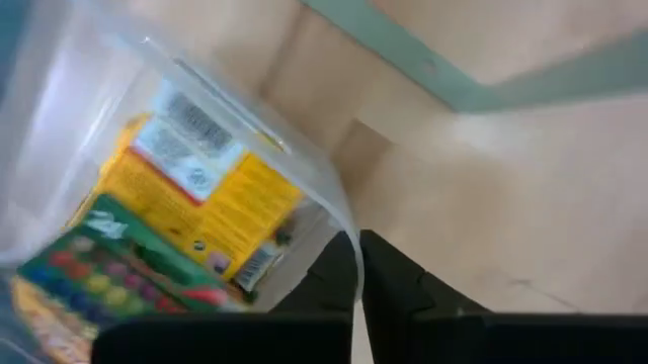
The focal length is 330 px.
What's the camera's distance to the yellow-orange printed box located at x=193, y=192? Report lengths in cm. 12.7 cm
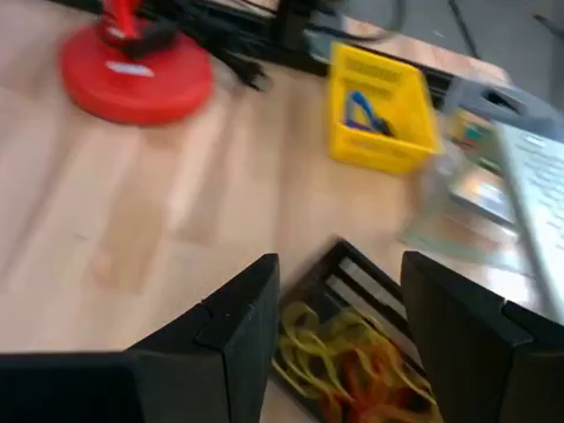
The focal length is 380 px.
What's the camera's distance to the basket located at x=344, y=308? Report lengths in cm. 31.5 cm
